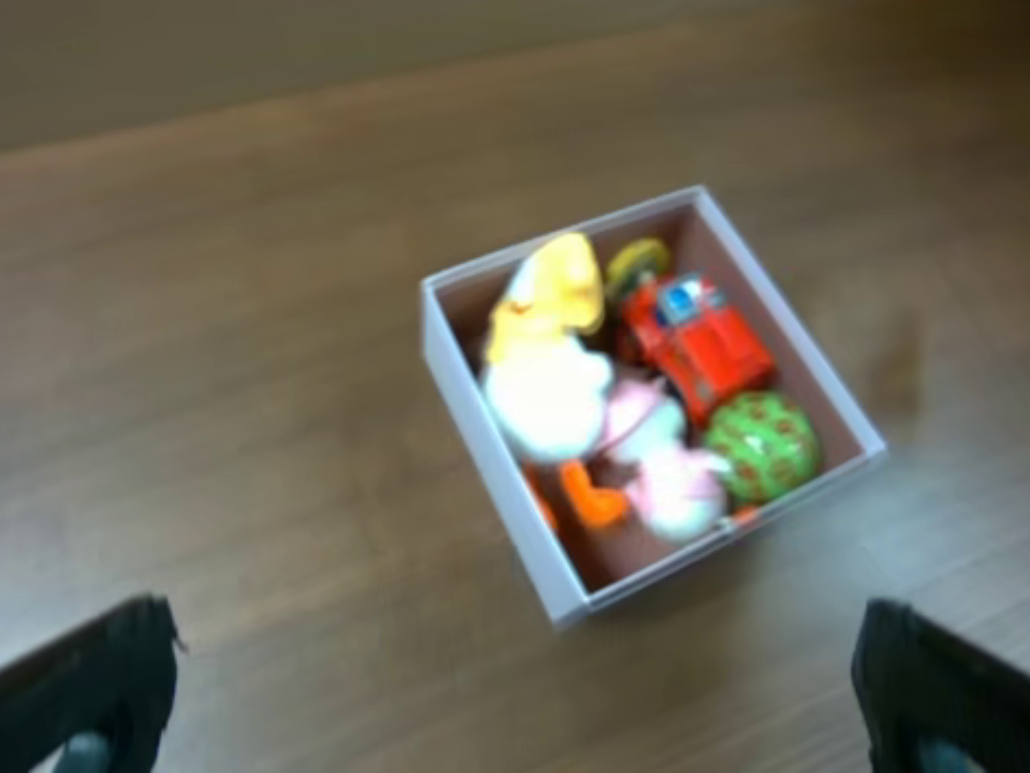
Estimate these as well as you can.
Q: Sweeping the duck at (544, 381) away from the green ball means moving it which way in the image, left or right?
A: Left
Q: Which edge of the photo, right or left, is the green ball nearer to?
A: Right
